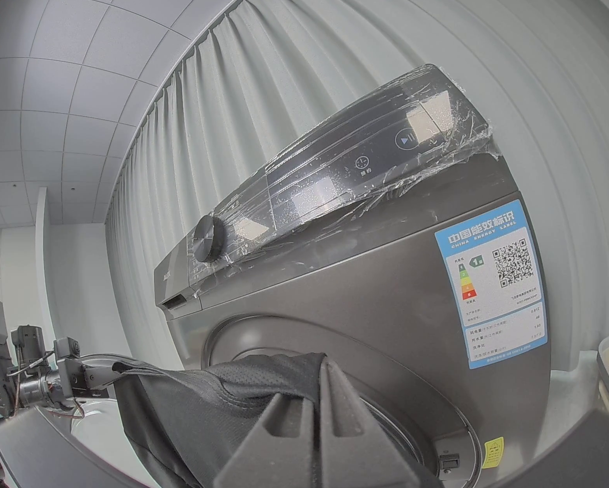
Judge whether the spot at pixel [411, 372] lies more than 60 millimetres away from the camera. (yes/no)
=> yes
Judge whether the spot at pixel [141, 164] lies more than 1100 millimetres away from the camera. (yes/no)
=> yes
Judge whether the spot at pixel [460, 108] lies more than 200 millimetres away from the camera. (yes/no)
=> no
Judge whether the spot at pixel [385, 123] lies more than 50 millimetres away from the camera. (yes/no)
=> yes
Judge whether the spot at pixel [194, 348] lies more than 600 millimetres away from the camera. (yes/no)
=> no
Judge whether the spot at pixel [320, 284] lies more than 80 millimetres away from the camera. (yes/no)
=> yes
